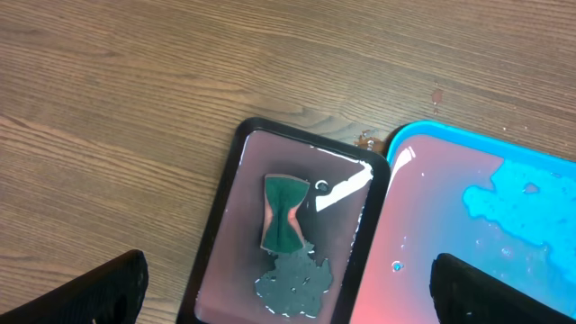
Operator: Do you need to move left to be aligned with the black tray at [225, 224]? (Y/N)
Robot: Y.
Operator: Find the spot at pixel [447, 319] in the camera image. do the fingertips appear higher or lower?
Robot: Higher.
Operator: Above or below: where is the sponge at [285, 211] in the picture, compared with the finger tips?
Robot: Above.
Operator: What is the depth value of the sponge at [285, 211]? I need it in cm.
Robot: 34.9
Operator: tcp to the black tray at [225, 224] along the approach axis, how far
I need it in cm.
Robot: 22.6
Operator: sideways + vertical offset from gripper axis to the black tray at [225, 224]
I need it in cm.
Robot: left by 8.0, then down by 16.0
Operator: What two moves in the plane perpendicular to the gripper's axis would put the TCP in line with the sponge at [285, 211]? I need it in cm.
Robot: left by 0.4, then down by 13.4
